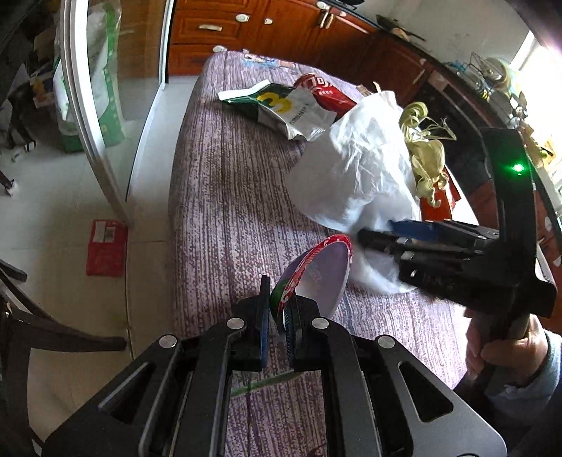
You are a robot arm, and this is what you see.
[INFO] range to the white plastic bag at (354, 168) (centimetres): 14.1
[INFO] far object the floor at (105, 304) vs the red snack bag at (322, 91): floor
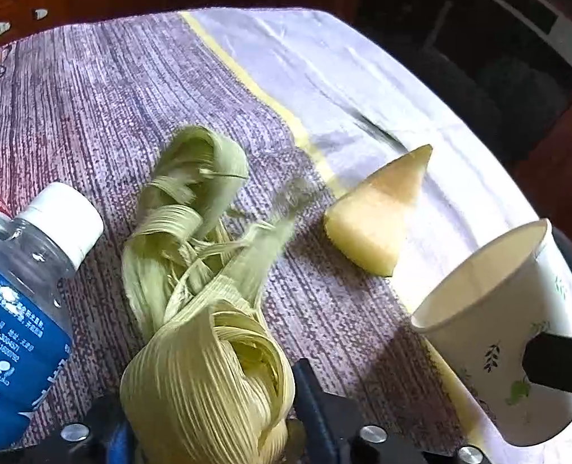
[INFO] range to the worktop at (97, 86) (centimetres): 20.2
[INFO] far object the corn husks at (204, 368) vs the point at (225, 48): point at (225, 48)
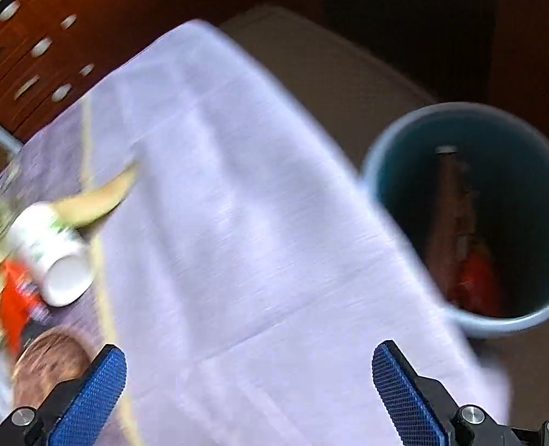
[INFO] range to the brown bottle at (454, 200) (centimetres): 32.2
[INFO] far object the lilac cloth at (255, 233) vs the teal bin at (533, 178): teal bin
